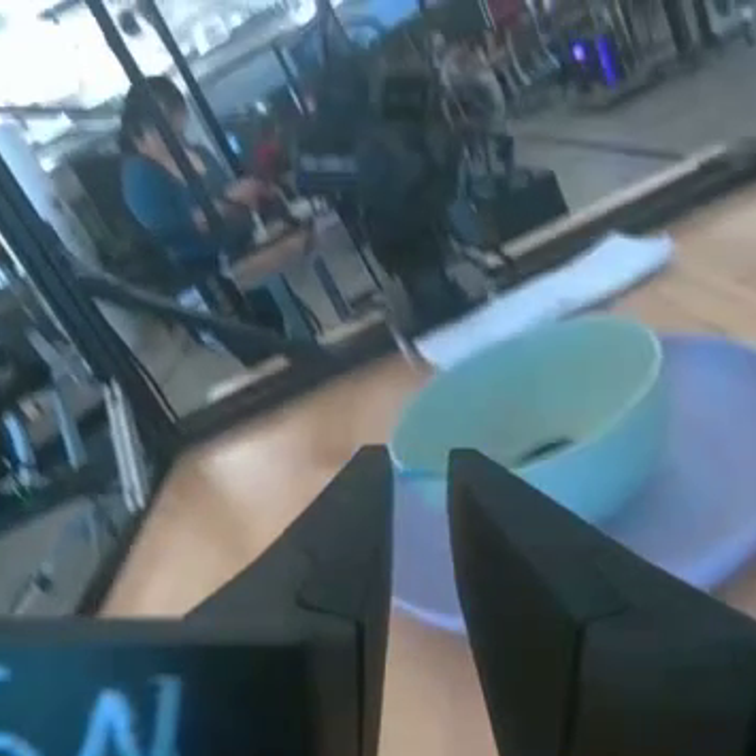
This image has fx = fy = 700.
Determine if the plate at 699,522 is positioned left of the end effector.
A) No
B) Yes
A)
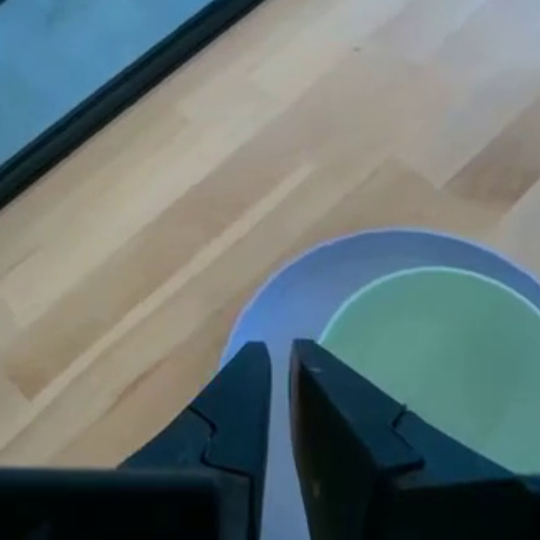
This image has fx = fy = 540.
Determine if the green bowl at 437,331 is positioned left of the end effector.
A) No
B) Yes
A)
